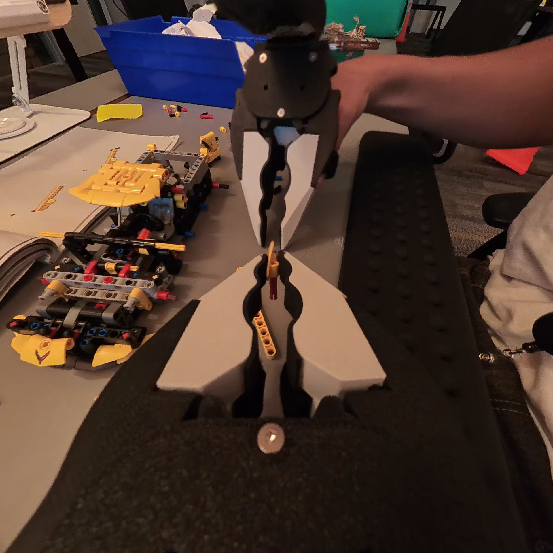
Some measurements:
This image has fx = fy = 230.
(1) Looking from the camera, how much further away is point (465, 238) than the open instruction booklet at (30, 245)? Give it in m.
Solution: 1.069 m
(2) Can you measure the long yellow holed beam at (265, 335) to the open instruction booklet at (30, 245)? Give it in m.
Solution: 0.220 m
(3) Depth estimate for the long yellow holed beam at (265, 335), please. Give it in m.
Solution: 0.176 m
(4) depth of the blue bin at (179, 66)
Give it in m.
Solution: 0.433 m
